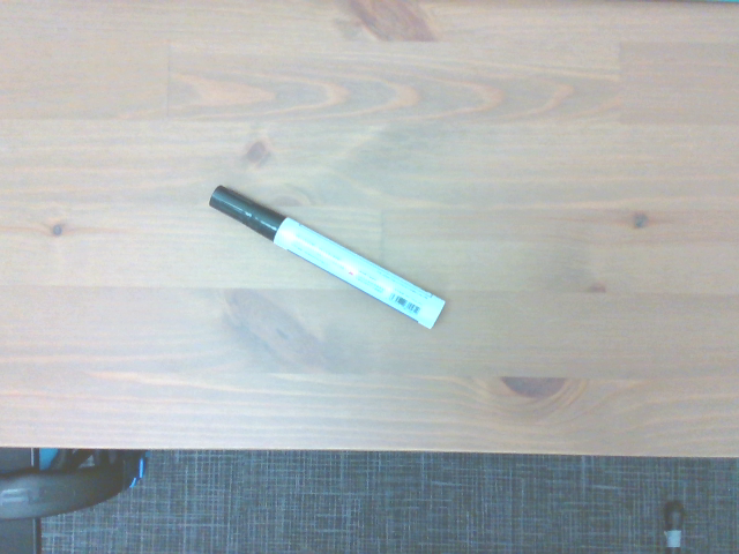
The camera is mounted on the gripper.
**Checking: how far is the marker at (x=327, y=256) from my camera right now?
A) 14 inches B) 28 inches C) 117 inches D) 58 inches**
A

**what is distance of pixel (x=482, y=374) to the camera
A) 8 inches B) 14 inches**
B

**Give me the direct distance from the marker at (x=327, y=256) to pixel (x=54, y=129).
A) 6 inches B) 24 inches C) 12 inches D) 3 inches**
A

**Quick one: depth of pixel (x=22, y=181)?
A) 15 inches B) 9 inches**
A

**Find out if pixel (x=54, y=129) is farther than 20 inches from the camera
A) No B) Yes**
A

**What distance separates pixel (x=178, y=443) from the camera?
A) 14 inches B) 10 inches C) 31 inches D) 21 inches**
A

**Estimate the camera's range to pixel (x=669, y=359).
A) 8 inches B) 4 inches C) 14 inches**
C

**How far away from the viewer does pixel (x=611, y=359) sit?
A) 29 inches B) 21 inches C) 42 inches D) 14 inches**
D

